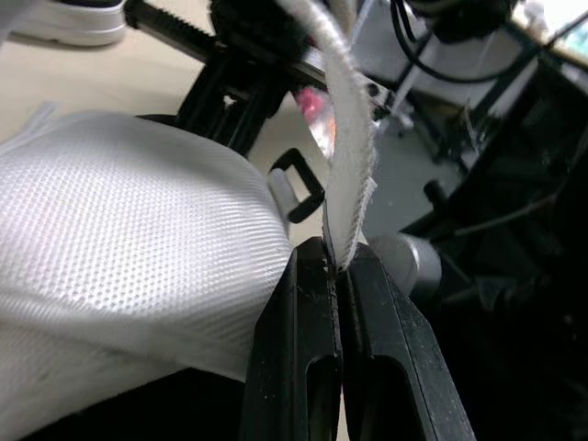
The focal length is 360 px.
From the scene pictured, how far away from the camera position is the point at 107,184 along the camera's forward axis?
8.9cm

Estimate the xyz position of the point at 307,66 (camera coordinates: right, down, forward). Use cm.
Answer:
(0.5, -6.1, 14.3)

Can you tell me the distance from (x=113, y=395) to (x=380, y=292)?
0.191 feet

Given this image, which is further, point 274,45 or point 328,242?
point 274,45

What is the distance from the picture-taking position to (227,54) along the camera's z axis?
0.467 ft

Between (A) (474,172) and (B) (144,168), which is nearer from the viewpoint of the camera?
(B) (144,168)

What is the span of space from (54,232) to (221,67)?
9.4 centimetres

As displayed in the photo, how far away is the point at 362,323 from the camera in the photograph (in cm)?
6.2

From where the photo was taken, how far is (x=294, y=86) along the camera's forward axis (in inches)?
6.09

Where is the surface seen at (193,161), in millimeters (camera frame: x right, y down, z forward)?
(-32, -18, 112)

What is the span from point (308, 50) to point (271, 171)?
0.049 meters

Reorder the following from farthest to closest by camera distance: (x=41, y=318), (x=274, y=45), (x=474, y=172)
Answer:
1. (x=474, y=172)
2. (x=274, y=45)
3. (x=41, y=318)

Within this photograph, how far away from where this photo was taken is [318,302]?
0.066 metres

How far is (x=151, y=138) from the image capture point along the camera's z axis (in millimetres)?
112

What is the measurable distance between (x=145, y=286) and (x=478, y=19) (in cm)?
31.6

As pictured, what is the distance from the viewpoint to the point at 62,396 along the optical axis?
0.225 ft

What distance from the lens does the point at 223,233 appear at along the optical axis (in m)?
0.092
